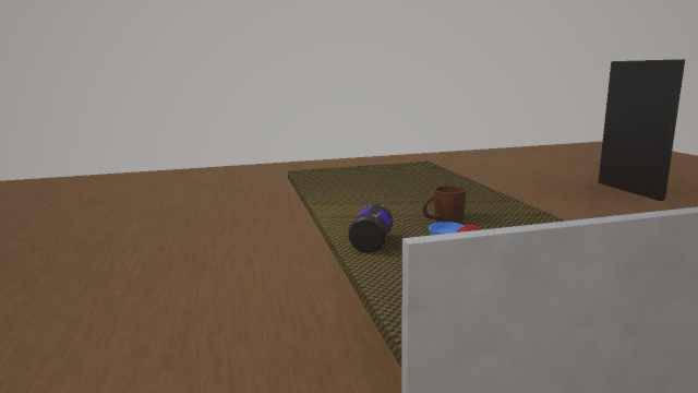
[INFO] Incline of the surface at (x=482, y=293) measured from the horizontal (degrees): 90
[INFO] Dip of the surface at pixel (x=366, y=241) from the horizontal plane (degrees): 90
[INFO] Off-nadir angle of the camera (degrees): 76
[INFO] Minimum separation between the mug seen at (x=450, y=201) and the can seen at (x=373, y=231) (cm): 10
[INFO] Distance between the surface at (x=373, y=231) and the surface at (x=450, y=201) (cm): 25
